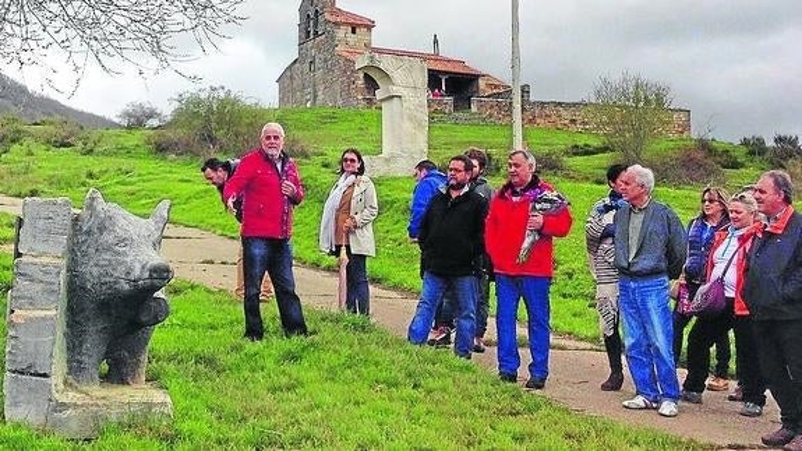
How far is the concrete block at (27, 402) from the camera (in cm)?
499.2
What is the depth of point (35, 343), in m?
4.957
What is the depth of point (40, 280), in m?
5.012
